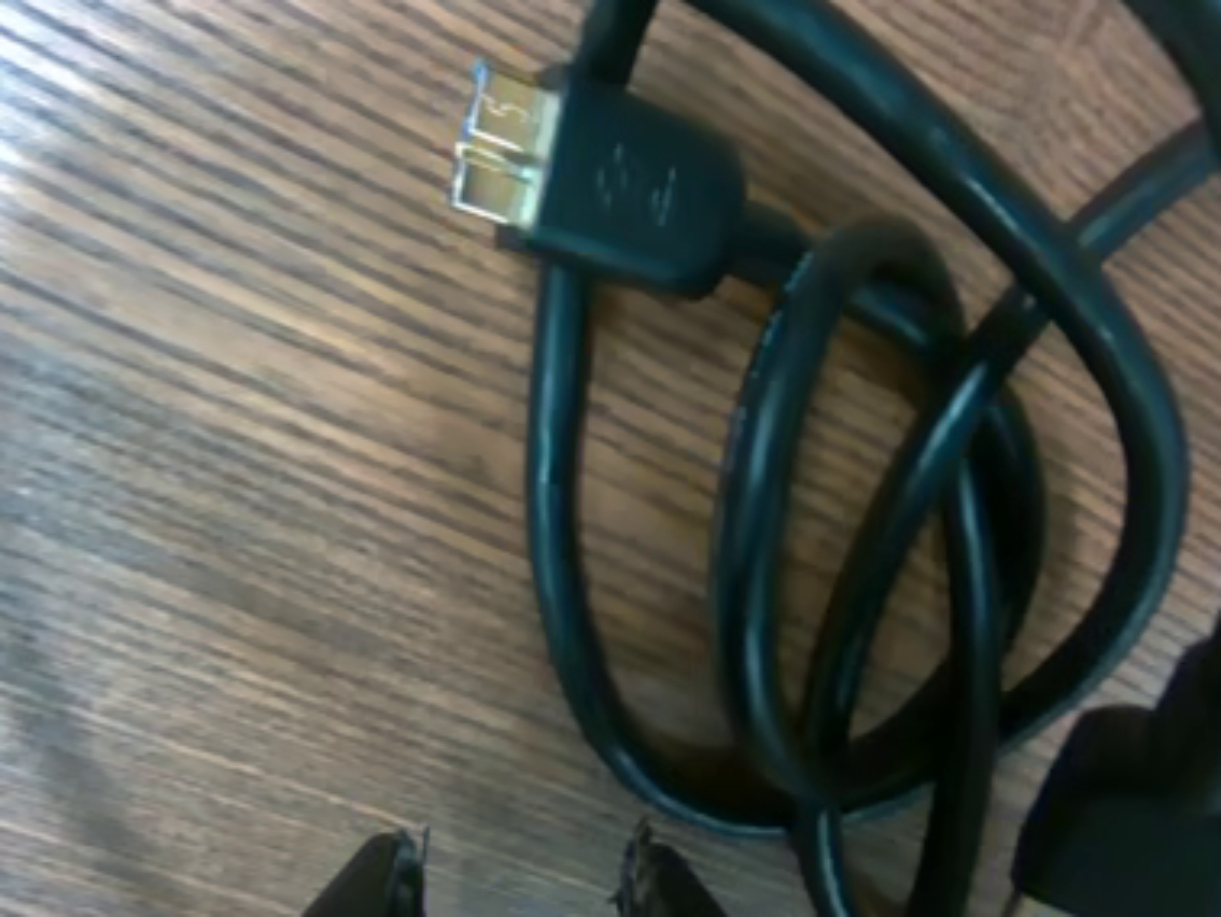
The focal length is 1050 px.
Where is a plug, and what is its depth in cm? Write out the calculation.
Pixel: (608, 185)
Edges: (464, 132), (736, 226)
Size in the image = √((736 − 464)² + (226 − 132)²) = 288 px
True size ≈ 2.8 cm
Depth = focal length × true size / size in the image = 1050 × 2.8 / 288 = 10.2 cm
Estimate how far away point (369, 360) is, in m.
0.111
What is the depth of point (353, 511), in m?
0.114
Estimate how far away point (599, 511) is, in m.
0.120
